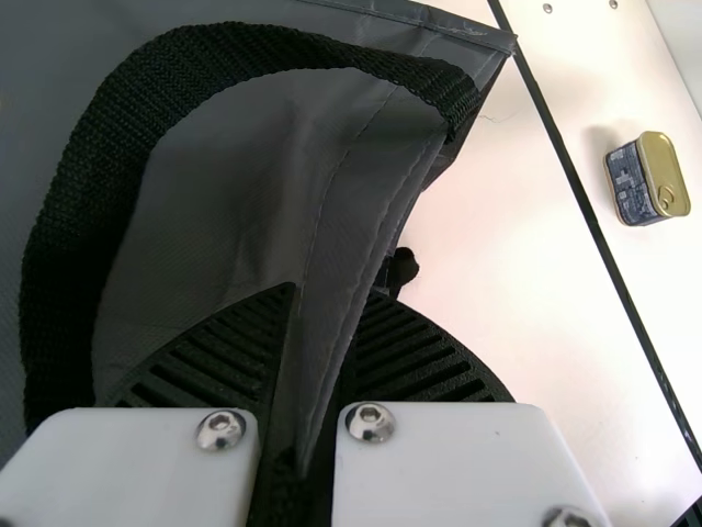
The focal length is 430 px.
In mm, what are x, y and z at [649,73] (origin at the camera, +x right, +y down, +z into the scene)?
(406, -249, 575)

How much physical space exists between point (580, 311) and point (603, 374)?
0.220 ft

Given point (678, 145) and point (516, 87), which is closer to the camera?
point (516, 87)

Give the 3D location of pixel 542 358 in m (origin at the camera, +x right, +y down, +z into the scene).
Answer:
(0.181, 0.096, 0.403)

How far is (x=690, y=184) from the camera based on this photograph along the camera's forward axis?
0.559 meters

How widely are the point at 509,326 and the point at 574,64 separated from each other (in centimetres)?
34.7

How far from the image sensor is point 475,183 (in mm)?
417

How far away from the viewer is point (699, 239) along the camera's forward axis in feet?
1.779

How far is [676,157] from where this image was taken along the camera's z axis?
0.483 metres

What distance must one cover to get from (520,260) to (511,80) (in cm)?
20.4

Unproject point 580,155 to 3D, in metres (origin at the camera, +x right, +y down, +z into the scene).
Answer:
(0.264, -0.116, 0.488)

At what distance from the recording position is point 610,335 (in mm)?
444

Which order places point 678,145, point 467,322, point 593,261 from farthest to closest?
point 678,145 → point 593,261 → point 467,322

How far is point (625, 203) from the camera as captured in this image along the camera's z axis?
48.8 cm

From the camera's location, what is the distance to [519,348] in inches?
15.55

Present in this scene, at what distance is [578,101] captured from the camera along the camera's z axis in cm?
50.7

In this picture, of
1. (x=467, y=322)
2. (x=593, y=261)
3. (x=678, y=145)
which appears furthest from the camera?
(x=678, y=145)

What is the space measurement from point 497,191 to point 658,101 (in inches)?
13.22

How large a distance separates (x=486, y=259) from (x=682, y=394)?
29.0 cm

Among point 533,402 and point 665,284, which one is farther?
point 665,284

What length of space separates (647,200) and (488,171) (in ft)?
0.646

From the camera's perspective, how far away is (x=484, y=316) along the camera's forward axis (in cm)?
38.7

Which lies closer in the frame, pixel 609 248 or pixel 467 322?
pixel 467 322
